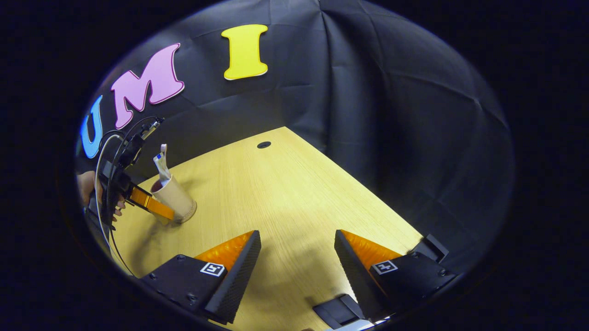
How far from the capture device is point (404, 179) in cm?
44.7

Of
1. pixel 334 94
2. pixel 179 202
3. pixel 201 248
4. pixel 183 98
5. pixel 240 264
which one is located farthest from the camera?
pixel 334 94

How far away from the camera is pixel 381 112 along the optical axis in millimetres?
440

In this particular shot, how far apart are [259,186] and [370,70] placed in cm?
59.0

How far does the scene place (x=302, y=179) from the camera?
356 millimetres

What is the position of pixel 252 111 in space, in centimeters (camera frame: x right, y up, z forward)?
(-17.8, 27.6, 56.1)

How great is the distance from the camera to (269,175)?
389 mm

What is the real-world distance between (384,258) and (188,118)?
680 millimetres

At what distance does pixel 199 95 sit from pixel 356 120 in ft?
2.044

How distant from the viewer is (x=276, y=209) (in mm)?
289

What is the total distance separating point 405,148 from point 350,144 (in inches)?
9.39

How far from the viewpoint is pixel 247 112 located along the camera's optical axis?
0.556 metres

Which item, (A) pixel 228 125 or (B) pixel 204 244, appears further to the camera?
(A) pixel 228 125

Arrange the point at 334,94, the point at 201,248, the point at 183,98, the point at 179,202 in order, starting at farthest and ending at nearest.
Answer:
the point at 334,94 → the point at 183,98 → the point at 179,202 → the point at 201,248

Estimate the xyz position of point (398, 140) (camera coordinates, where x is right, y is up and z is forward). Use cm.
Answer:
(36.5, 11.6, 42.2)

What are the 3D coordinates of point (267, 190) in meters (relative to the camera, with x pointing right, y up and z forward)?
(-0.066, -0.056, 0.344)

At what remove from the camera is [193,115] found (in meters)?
0.443

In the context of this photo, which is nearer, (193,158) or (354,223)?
(354,223)

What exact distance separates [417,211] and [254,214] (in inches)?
23.29

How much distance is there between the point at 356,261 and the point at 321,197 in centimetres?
21.6

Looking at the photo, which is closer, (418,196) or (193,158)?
(418,196)

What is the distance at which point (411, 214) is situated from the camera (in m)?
0.445

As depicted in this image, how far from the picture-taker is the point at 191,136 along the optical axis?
0.501 meters
